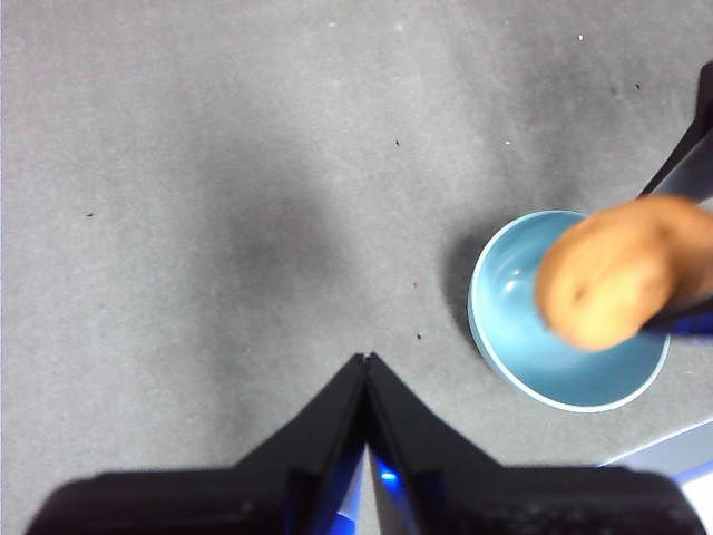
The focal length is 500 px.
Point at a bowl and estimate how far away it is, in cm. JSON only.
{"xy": [513, 336], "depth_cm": 34.3}
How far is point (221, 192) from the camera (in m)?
0.35
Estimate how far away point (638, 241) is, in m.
0.21
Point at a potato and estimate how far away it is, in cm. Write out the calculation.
Position in the image: (624, 284)
Opposite edges: (597, 212), (654, 313)
Apparent span = sqrt((654 - 597)**2 + (313 - 212)**2) = 116 px
Real span ~ 4.8 cm
Distance from the camera = focal length * real span / apparent span = 500 * 4.8 / 116 = 20.7 cm
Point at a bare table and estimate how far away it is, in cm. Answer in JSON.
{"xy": [224, 201], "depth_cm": 35.0}
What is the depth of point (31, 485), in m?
0.29
